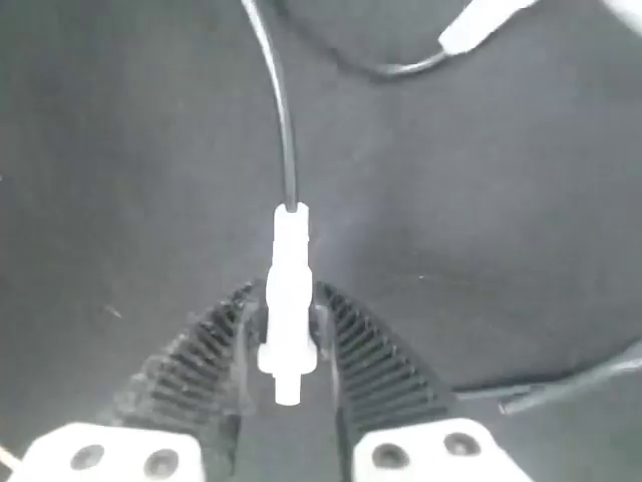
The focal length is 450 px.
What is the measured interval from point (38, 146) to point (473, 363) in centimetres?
17.4

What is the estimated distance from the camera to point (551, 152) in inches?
5.91

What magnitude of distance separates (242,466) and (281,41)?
0.560 feet

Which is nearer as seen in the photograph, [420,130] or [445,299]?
[420,130]

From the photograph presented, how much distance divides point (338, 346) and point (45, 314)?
125 millimetres

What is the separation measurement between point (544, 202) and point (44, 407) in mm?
206

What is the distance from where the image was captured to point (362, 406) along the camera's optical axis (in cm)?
8.5

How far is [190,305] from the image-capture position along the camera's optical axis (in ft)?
0.556

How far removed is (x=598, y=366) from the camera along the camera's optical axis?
182 millimetres

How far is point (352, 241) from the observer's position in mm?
161

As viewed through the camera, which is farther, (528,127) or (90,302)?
(90,302)

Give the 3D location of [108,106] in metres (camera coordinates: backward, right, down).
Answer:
(-0.143, -0.065, -0.039)

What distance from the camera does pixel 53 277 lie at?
0.164 m

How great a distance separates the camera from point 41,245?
6.28 inches

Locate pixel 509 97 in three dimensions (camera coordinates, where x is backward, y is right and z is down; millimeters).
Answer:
(-144, 61, -42)

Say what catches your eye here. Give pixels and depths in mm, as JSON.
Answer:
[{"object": "white plug", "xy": [288, 291], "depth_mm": 116}]

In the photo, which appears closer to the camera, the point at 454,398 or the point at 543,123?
the point at 454,398

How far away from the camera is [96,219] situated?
0.513 feet
